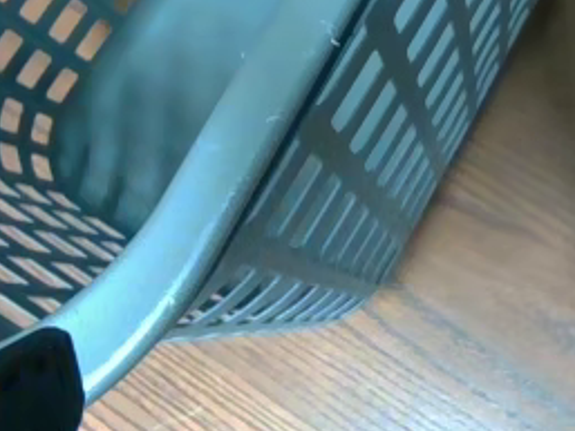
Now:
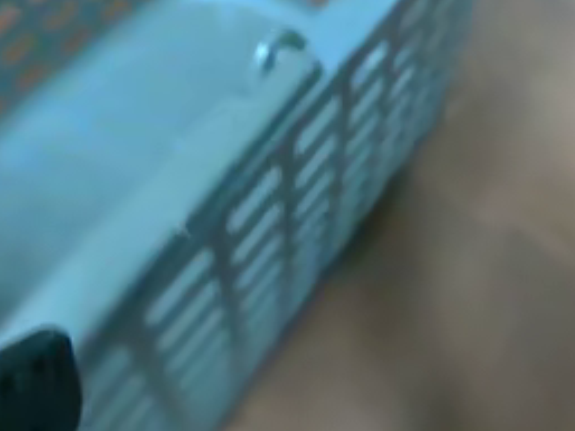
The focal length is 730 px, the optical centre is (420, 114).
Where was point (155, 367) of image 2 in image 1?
[352, 167]
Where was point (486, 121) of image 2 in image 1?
out of view
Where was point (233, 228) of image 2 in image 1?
[401, 26]
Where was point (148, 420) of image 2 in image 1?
[358, 213]
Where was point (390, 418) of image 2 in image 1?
out of view
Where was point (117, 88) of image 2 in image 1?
out of view
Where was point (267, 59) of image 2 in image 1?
out of view
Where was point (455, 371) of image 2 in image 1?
out of view
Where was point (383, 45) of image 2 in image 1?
out of view
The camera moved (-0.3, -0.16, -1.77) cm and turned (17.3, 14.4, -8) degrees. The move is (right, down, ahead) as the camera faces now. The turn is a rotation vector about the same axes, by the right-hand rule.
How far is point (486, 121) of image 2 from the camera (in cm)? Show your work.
In image 1: out of view, so can't triangulate
Depth: about 53.2 cm
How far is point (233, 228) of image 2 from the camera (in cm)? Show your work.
In image 1: (401, 26)
Lens distortion: small
Corrected for the turn = (401, 26) rotated by (-17.3, -14.4, 8) degrees = (208, 234)
Disparity in x = 208 - 233 = -25 px
Pixels from centre = 208 - 420 = -212 px
Depth = (focal length * move right - pixels from centre * move ahead) / disparity = (730 * (-0.3) - (-212) * (-1.77)) / (-25) = (-219 - 375.24) / (-25) = -594.24 / (-25) = 23.8 cm
